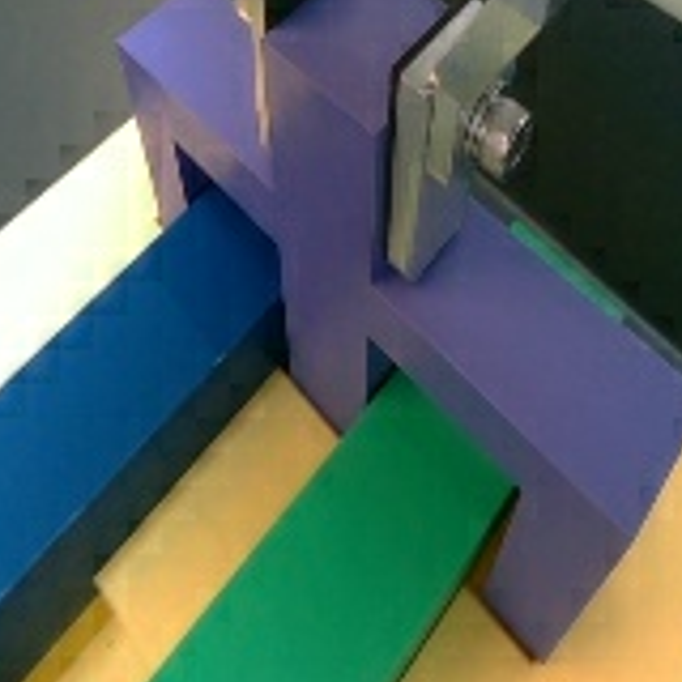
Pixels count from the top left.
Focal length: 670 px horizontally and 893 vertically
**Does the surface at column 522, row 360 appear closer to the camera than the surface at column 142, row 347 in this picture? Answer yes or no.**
Yes.

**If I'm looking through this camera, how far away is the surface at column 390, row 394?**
Approx. 175 mm.

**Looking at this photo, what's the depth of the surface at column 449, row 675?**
Approx. 173 mm.

